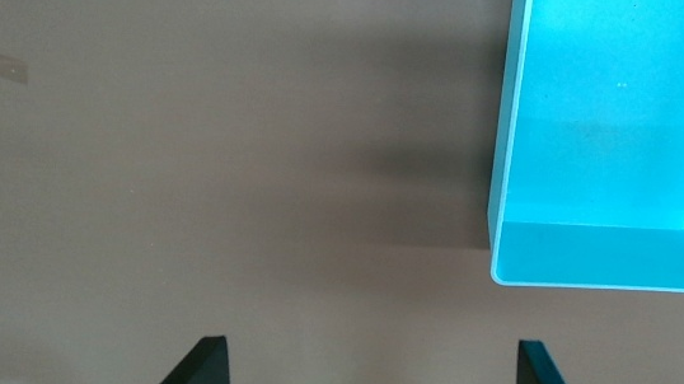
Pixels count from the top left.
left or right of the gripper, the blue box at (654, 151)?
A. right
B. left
A.
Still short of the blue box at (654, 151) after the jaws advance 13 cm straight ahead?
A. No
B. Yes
B.
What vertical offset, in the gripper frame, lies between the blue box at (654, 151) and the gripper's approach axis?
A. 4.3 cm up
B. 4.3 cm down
A.
